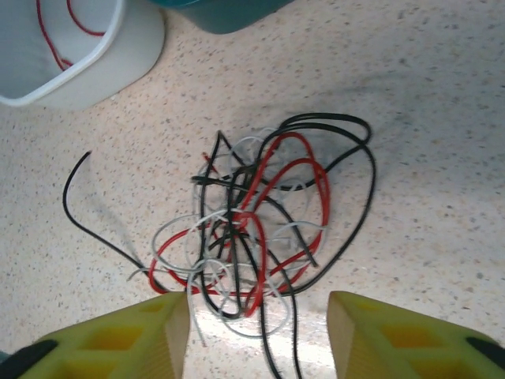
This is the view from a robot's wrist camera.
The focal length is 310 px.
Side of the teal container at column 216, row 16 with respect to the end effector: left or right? Left.
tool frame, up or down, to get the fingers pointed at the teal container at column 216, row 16 Up.
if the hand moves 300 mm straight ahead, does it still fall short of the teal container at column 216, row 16 No.
